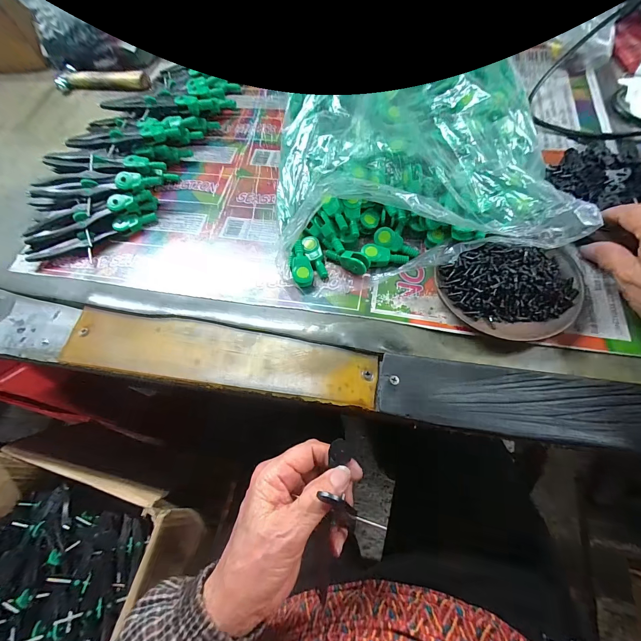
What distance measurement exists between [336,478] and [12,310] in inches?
14.25

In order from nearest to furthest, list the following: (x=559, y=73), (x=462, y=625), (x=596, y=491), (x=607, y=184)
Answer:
(x=462, y=625) < (x=607, y=184) < (x=559, y=73) < (x=596, y=491)

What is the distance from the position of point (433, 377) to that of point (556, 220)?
0.466 feet

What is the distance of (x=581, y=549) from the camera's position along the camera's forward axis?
67.1 cm

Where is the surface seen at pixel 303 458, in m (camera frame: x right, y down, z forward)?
(-0.013, 0.106, 0.238)

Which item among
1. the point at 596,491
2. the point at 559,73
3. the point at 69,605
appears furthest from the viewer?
the point at 596,491

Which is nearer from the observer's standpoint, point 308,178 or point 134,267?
point 308,178

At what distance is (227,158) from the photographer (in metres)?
0.389

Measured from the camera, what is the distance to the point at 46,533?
1.272 ft

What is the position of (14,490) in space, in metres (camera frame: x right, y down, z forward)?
(-0.447, 0.248, 0.451)

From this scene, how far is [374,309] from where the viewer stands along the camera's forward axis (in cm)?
27.6

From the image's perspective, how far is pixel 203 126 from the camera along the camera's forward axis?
1.336 feet

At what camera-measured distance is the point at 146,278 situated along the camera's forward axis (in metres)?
0.307

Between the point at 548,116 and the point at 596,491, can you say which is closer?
the point at 548,116

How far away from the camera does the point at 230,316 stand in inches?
11.28

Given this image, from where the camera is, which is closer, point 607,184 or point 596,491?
point 607,184

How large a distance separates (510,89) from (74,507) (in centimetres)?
70.3

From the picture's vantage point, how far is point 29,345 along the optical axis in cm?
30.0

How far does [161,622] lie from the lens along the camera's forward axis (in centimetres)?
20.0

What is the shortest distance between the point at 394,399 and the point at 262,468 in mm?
113

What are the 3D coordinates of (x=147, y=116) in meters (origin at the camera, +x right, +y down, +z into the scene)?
(-0.217, -0.256, 0.387)

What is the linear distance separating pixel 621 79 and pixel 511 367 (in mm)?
436

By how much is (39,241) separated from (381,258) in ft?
1.207
